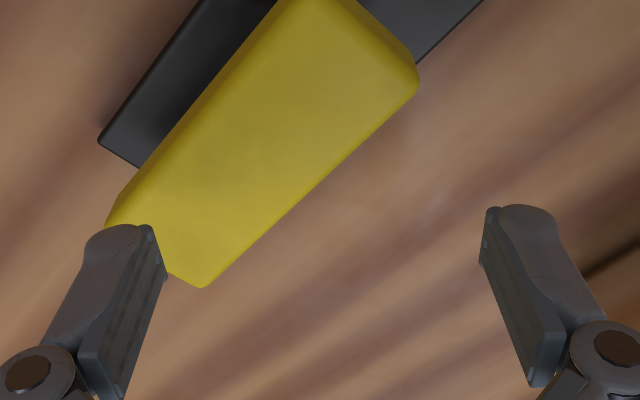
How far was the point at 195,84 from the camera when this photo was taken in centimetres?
16.6

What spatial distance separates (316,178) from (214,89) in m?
0.033

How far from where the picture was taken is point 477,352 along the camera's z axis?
0.259 meters

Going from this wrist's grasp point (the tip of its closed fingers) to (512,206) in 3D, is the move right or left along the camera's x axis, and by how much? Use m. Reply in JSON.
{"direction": "right", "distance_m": 0.039}

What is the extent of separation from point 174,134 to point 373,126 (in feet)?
0.164

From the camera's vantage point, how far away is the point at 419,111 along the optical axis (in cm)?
18.1

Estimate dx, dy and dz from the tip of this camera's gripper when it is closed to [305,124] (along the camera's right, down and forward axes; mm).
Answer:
(-3, -26, 7)

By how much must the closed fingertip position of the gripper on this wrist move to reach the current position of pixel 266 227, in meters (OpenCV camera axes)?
(-0.014, -0.001, 0.026)

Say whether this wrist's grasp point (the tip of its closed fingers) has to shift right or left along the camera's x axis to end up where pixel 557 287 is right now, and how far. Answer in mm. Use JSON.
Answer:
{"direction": "right", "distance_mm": 41}

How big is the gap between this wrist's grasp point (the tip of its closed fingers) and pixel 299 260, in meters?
0.103

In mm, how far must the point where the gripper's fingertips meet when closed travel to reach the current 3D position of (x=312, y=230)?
92

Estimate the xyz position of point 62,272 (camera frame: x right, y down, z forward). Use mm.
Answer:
(-106, 30, 225)

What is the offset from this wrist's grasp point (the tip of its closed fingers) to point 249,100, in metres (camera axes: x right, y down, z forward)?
(-0.016, -0.031, 0.003)

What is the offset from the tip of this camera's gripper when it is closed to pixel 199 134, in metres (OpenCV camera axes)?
(-0.028, -0.024, 0.009)

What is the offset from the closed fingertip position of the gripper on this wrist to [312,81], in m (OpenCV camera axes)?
(-0.002, -0.035, 0.000)

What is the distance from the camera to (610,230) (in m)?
0.213

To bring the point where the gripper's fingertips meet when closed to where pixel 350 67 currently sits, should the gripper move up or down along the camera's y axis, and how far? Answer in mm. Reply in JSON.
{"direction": "up", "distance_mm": 38}

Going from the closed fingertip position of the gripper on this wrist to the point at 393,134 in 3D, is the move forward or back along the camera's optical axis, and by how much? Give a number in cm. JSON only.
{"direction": "forward", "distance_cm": 6.6}

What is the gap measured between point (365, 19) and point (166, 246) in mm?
80

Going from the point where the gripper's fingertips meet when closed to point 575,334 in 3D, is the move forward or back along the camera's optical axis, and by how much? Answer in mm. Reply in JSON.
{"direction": "back", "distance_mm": 34}
